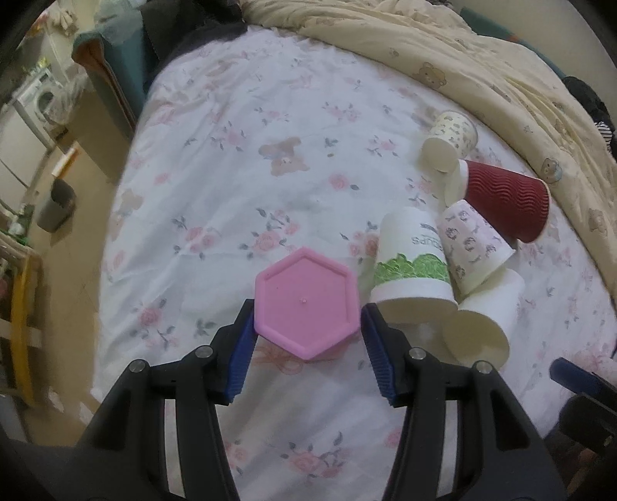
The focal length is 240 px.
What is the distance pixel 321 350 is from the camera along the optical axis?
95 mm

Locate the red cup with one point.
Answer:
(501, 199)

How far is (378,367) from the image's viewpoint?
83 mm

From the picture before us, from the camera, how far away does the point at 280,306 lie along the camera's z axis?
10.2cm

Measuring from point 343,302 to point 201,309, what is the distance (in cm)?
14.1

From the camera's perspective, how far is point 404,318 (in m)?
0.177

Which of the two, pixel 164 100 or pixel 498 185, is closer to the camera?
pixel 498 185

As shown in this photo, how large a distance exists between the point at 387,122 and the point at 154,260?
13.47 inches

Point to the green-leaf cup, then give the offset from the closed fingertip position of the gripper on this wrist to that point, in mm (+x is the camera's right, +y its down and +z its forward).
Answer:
[413,266], offset (71, -22, 20)

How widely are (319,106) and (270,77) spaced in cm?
11.8

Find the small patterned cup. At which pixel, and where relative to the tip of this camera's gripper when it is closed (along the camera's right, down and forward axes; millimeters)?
(450, 140), offset (167, -161, 95)

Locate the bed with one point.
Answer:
(216, 162)

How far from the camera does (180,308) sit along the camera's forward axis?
18.4cm

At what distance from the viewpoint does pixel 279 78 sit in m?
0.325

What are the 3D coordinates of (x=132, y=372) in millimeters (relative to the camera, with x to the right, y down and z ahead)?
(-63, 44, 58)

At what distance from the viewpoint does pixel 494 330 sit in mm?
127

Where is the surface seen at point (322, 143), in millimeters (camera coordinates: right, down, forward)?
(16, -128, 272)

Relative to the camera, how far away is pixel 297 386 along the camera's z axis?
6.54 inches

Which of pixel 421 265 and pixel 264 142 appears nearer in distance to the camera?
pixel 421 265

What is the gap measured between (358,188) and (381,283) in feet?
0.411

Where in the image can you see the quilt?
(442,54)

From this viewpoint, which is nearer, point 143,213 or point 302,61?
point 143,213

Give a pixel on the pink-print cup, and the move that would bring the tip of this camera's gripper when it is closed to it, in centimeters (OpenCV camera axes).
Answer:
[474, 247], offset (13.7, -3.5, 3.4)
